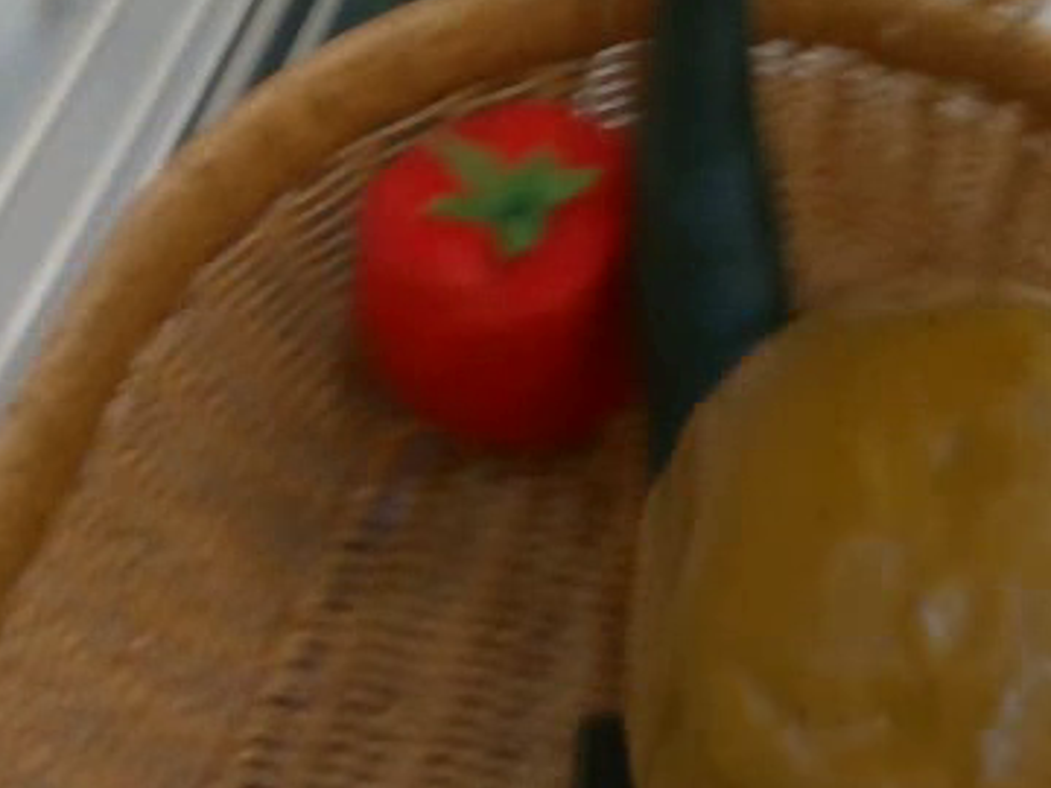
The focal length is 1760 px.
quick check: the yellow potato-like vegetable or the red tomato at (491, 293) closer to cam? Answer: The yellow potato-like vegetable
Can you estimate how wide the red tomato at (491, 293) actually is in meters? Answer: 0.061 m
